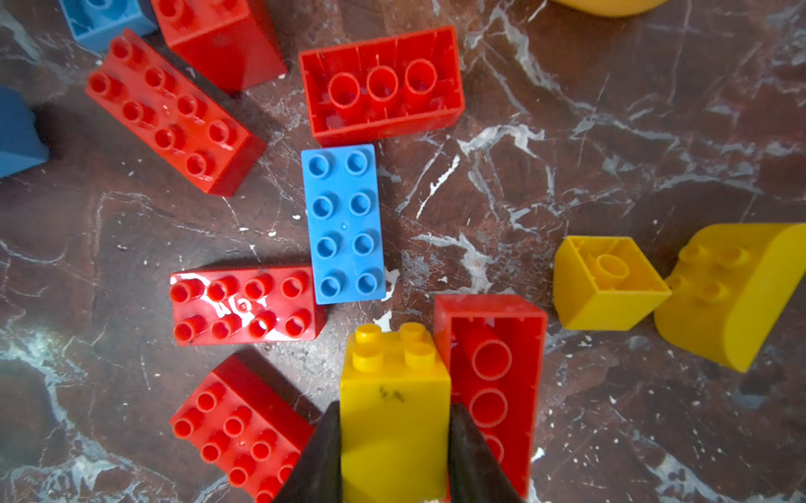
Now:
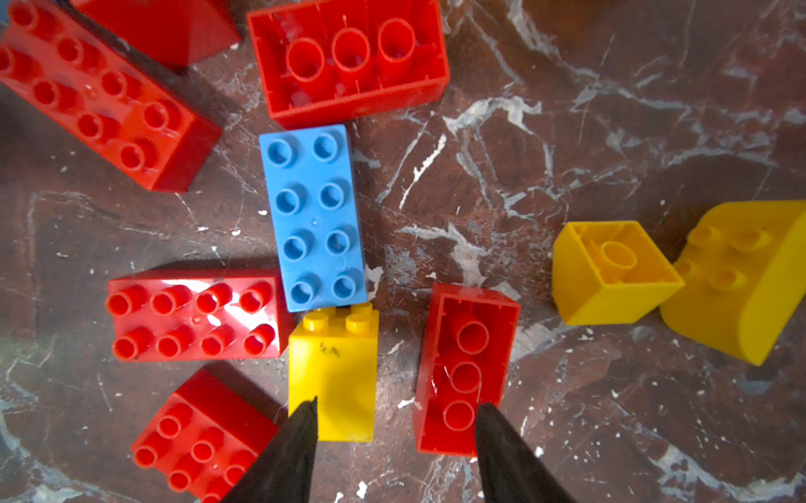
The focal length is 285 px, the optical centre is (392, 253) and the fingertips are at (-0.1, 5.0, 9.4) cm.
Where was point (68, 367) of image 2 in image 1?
[116, 347]
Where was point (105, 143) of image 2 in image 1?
[174, 153]
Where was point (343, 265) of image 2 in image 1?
[367, 264]
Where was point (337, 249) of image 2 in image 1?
[362, 250]
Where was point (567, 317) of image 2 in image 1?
[566, 322]
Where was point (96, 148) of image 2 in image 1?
[166, 157]
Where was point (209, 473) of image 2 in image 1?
[237, 449]
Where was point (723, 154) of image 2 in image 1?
[710, 181]
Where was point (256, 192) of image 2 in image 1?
[292, 199]
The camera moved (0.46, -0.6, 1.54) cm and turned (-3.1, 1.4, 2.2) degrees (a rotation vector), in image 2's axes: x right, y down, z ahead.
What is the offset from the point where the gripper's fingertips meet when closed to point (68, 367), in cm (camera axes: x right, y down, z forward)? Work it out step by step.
In image 1: (116, 347)
Lens distortion: small
Corrected for the turn = (116, 347) rotated by (3.1, -1.4, -2.2) degrees = (111, 343)
Disparity in x = 111 - 68 = 43 px
Pixels from centre = 111 - 392 = -281 px
Depth = (focal length × move right - pixels from centre × move ahead) / disparity = (285 × 0.46 - (-281) × 1.54) / 43 = (131.1 - (-432.74)) / 43 = 563.84 / 43 = 13.1 cm
Right of the camera ≈ -15.0 cm
Down from the camera ≈ 4.9 cm
Offset = (right, down, depth) - fingertips = (-15.0, 4.9, 13.1) - (-0.1, 5.0, 9.4) = (-14.9, -0.1, 3.7) cm
Would closing now pinch that exact spot? no
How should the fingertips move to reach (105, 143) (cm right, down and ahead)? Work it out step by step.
In image 1: (174, 153)
Lens distortion: small
Corrected for the turn = (174, 153) rotated by (3.1, -1.4, -2.2) degrees = (154, 142)
Disparity in x = 154 - 105 = 49 px
Pixels from centre = 154 - 392 = -238 px
Depth = (focal length × move right - pixels from centre × move ahead) / disparity = (285 × 0.46 - (-238) × 1.54) / 49 = (131.1 - (-366.52)) / 49 = 497.62 / 49 = 10.2 cm
Right of the camera ≈ -10.3 cm
Down from the camera ≈ -3.7 cm
Offset = (right, down, depth) - fingertips = (-10.3, -3.7, 10.2) - (-0.1, 5.0, 9.4) = (-10.2, -8.7, 0.8) cm
Would closing now pinch that exact spot? no
